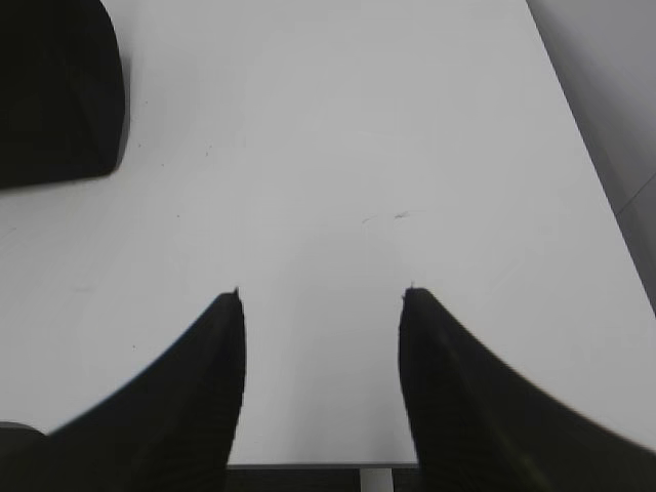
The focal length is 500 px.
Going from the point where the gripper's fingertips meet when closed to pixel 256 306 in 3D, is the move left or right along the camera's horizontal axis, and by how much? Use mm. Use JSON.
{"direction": "left", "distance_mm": 52}

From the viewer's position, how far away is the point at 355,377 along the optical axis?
0.342 metres

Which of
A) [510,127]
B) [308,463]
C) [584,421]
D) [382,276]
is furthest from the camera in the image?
[510,127]

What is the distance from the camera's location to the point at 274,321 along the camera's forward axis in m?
0.356

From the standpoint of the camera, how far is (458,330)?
0.098 meters

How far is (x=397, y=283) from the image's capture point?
1.240 feet

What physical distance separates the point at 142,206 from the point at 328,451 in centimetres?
22.7

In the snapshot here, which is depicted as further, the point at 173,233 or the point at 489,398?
the point at 173,233

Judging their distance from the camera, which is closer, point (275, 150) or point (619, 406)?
point (619, 406)

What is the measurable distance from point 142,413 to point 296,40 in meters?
0.473

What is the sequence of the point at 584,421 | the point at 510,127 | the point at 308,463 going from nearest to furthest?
1. the point at 584,421
2. the point at 308,463
3. the point at 510,127

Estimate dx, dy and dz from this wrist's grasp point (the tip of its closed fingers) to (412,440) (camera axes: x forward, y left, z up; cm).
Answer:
(20.1, -5.4, -11.0)

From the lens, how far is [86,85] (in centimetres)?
36.5

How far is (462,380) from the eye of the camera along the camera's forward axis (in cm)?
8.1

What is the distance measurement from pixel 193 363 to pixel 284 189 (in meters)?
0.330

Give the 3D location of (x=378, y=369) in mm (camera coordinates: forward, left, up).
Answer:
(346, -33, -98)

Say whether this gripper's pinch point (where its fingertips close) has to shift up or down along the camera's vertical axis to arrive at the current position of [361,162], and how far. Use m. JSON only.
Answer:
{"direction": "up", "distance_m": 0.081}

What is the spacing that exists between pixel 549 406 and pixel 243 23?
499mm

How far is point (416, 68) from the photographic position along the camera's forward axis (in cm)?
48.9

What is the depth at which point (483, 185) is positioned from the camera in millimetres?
428

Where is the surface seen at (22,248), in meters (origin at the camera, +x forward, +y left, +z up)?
(0.370, 0.225, -0.015)

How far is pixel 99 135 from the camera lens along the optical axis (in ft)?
1.255

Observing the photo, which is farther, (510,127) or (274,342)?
(510,127)

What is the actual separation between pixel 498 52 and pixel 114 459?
530 mm

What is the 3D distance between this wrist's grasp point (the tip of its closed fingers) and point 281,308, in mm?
245

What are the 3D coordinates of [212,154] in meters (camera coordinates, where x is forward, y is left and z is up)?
(0.423, 0.099, 0.061)

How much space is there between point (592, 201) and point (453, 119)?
138 millimetres
